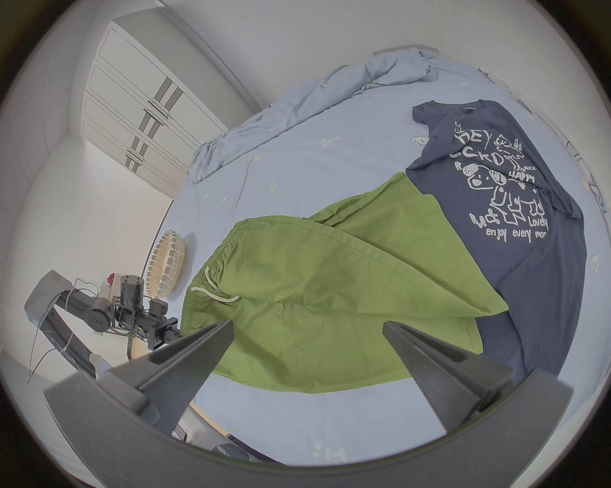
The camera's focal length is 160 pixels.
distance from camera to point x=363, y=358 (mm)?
171
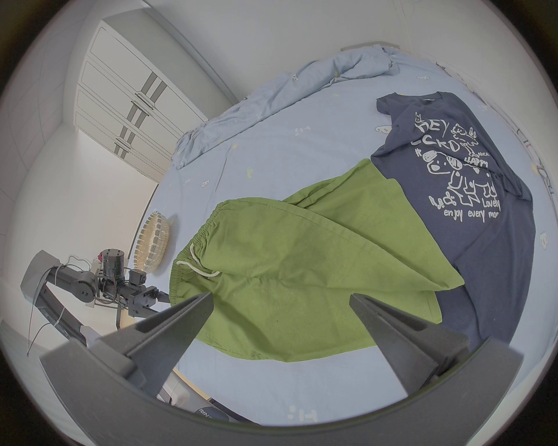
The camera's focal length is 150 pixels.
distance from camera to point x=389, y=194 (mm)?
193
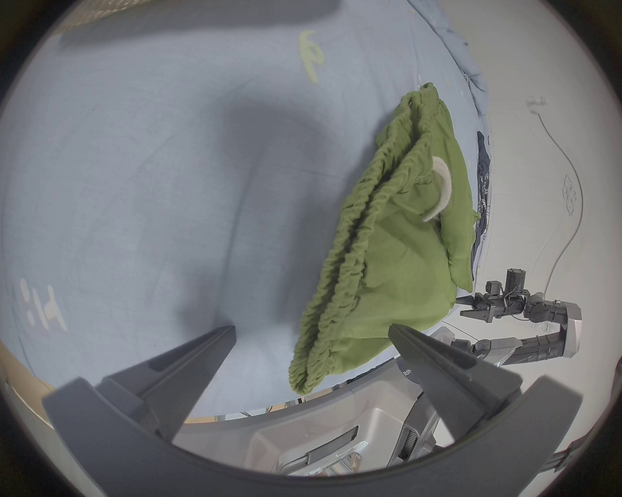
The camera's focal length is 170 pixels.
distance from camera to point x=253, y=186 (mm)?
82
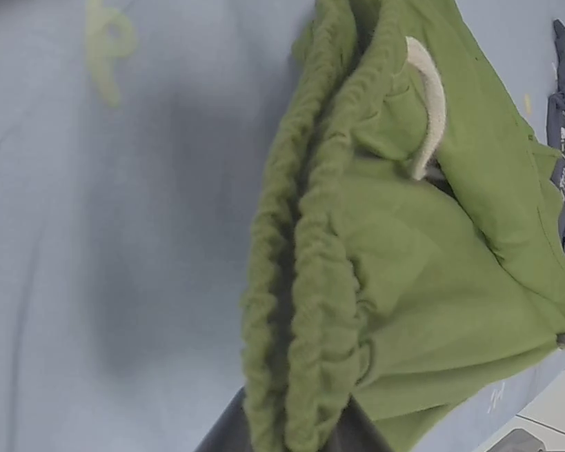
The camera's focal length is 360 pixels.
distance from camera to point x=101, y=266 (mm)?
128
